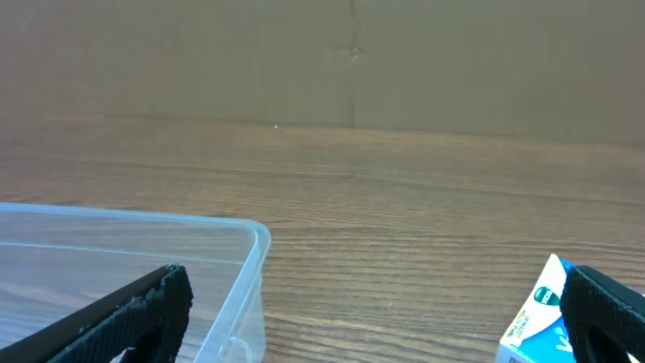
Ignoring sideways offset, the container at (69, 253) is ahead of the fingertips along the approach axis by 15 centimeters.
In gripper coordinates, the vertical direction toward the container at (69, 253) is down.
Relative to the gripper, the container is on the left.
